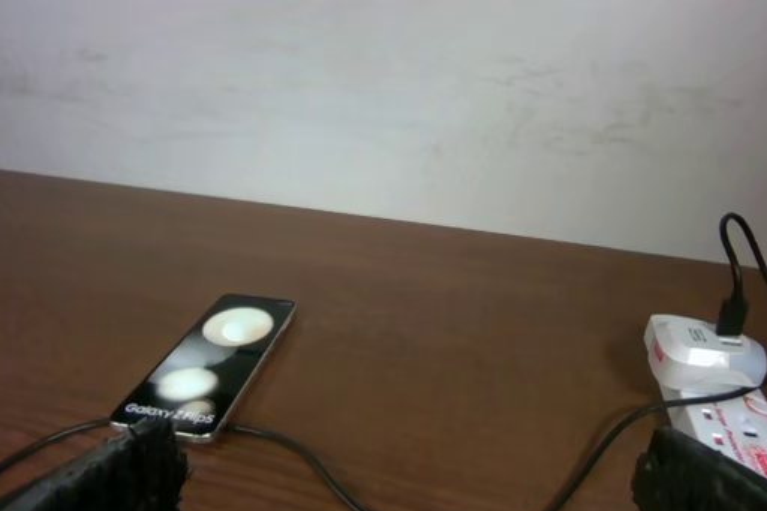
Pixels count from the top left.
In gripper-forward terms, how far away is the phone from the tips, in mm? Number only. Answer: 192
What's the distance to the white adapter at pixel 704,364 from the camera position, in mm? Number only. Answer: 326
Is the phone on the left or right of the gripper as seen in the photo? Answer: left
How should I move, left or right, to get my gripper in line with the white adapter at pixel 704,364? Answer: right
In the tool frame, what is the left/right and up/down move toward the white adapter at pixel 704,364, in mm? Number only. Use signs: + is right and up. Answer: 194, -123
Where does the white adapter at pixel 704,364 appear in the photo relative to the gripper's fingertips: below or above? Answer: above
